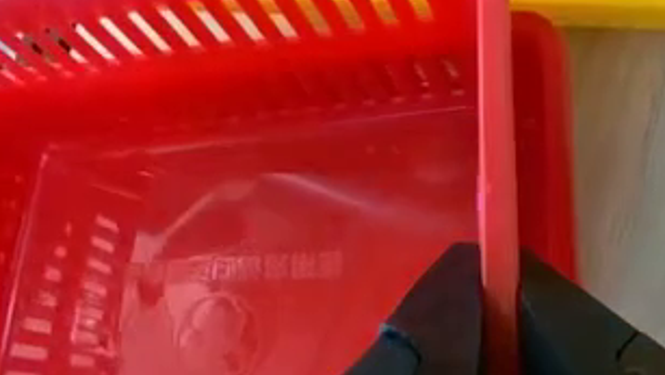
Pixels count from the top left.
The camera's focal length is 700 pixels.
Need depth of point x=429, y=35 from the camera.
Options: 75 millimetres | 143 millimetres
143 millimetres
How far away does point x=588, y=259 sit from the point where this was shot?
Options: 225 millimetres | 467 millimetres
225 millimetres
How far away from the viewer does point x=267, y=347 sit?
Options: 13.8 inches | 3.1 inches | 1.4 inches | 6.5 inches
6.5 inches
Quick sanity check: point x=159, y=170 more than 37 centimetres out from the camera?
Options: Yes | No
No
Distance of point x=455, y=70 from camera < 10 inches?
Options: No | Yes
Yes
